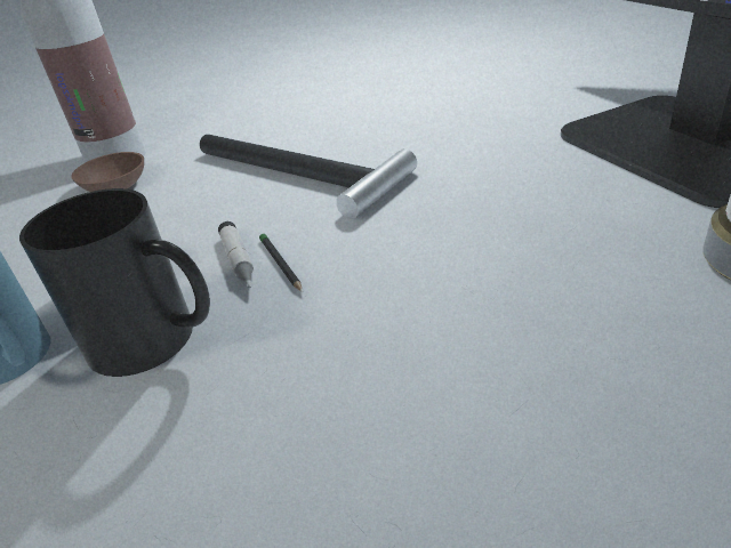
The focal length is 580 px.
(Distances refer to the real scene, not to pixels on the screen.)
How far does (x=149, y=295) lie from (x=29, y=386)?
4.74 inches

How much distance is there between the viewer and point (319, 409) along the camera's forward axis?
0.37 m

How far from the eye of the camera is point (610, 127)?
64.4 centimetres

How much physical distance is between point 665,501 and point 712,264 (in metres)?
0.22

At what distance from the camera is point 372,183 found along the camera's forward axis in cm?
56.8

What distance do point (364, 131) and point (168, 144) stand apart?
10.54 inches

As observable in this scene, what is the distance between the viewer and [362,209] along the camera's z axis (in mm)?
558

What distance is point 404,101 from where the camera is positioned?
0.81m

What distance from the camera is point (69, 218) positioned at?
0.42 meters

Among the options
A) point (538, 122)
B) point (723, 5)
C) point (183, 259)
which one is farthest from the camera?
point (538, 122)

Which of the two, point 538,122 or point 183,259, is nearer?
point 183,259

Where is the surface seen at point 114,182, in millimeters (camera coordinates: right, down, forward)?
(-279, -102, 642)

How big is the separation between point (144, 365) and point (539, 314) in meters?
0.29

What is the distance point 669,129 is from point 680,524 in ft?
1.54

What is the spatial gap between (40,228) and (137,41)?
106.7cm

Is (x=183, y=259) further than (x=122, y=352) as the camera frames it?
No

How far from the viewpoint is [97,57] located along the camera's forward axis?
662 mm

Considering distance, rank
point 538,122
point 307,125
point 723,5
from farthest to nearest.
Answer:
point 307,125
point 538,122
point 723,5

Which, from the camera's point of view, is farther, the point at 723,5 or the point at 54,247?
the point at 723,5

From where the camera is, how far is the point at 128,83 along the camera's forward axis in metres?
1.03

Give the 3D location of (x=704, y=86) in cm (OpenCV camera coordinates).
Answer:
(33.6, -18.6, 57.1)

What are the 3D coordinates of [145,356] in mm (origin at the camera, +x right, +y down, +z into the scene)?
(-158, 60, 415)

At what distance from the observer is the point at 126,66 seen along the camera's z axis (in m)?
1.13
